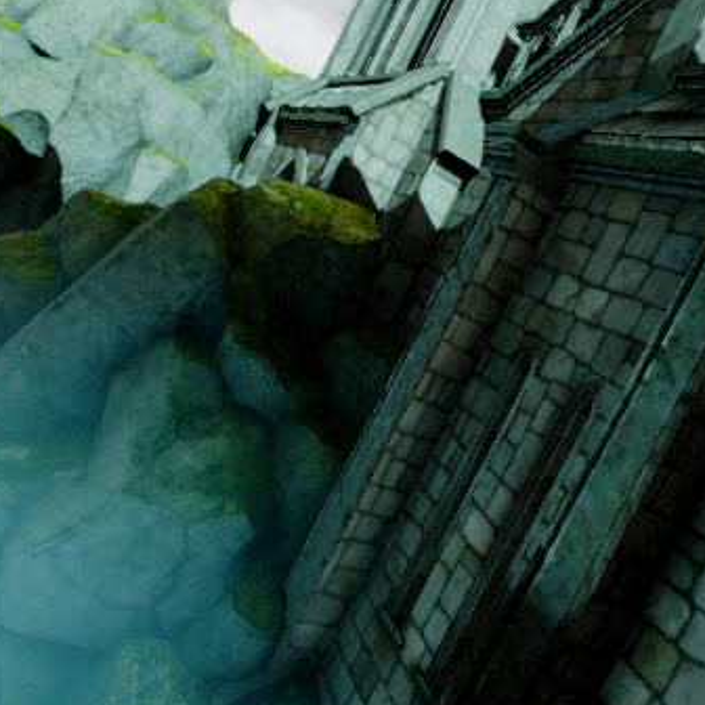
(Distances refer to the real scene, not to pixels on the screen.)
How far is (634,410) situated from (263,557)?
5031 mm

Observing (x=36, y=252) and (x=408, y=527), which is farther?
(x=36, y=252)

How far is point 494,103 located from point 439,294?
203 inches

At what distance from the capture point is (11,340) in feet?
28.5

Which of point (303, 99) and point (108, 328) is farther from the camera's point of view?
point (303, 99)

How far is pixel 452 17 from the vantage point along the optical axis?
11.2 meters

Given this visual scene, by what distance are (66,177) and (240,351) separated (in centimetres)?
1004

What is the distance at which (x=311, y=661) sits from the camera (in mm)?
7612

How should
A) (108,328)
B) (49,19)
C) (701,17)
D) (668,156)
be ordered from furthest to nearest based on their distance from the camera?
(49,19) > (108,328) > (701,17) > (668,156)

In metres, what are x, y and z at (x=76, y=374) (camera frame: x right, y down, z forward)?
(-3.12, 0.22, 8.47)

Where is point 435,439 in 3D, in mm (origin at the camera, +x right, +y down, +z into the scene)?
(939, 920, 7236)

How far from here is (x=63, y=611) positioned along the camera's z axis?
7.46m

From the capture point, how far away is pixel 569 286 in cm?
621

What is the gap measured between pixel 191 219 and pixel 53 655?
5027mm

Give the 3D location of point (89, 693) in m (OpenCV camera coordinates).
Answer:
(-2.59, 3.44, 7.51)

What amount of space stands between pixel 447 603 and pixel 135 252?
17.5 ft

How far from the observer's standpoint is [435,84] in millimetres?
11146

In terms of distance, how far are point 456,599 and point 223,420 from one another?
3.39 m

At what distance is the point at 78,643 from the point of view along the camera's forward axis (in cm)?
764

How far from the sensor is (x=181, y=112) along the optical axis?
52.7 ft

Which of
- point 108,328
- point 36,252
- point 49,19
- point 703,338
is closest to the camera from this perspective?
point 703,338

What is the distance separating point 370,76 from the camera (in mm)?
14360
